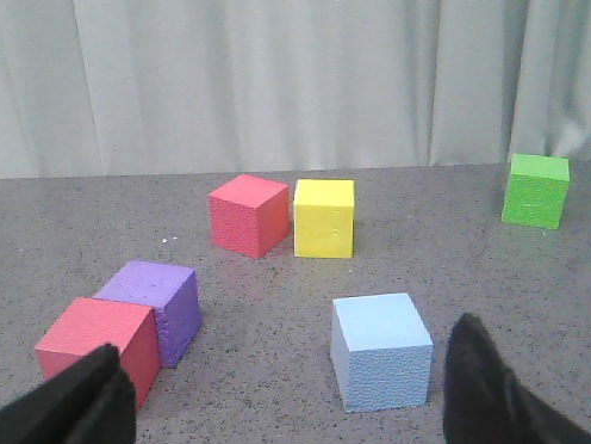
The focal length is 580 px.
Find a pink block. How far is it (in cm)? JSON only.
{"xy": [91, 322], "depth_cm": 41.5}
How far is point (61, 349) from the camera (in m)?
0.392
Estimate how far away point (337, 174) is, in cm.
78.7
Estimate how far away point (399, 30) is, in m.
0.718
